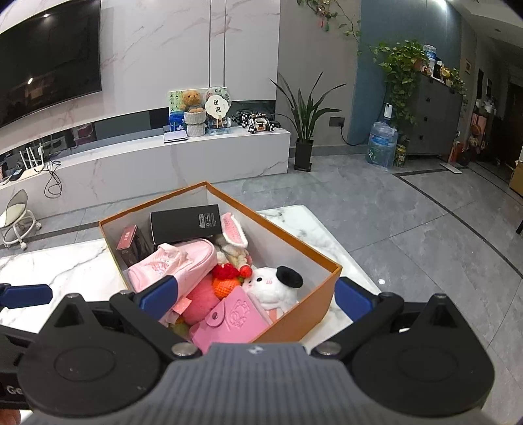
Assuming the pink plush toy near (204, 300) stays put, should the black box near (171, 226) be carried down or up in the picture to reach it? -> down
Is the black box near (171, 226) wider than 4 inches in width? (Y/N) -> N
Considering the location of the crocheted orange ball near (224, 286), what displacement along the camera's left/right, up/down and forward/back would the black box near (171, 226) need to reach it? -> 2.9 inches right, 3.1 inches down, 0.4 inches back
